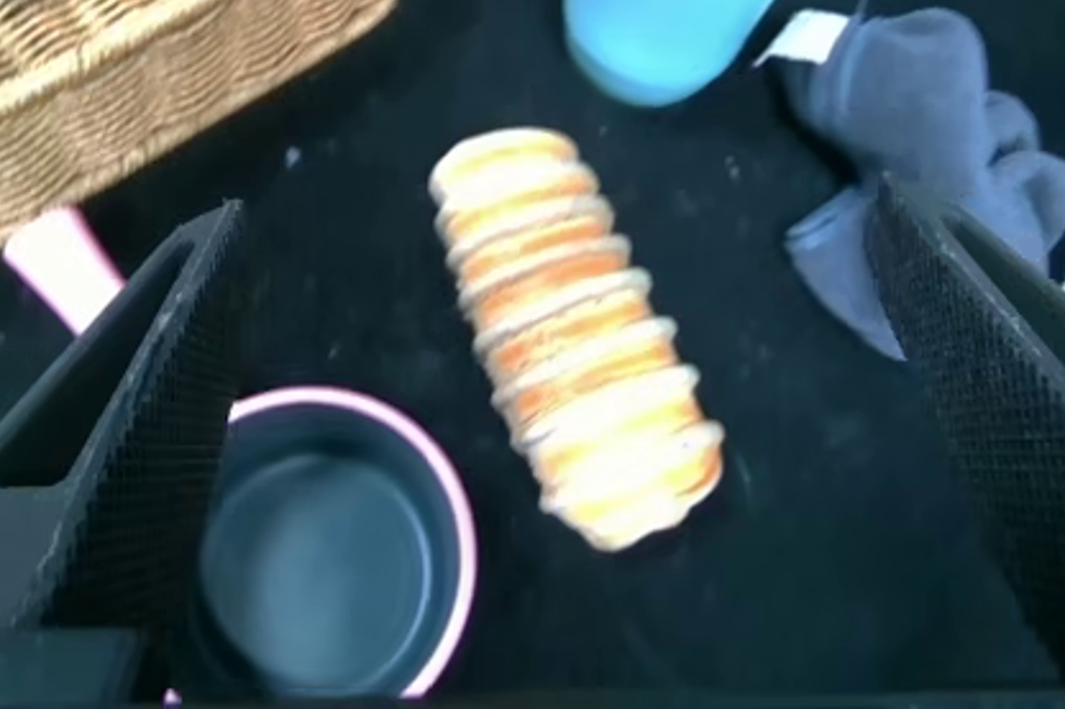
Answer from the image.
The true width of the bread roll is 59 millimeters.
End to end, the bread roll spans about 142 millimeters.
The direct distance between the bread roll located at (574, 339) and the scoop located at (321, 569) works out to 105 millimeters.
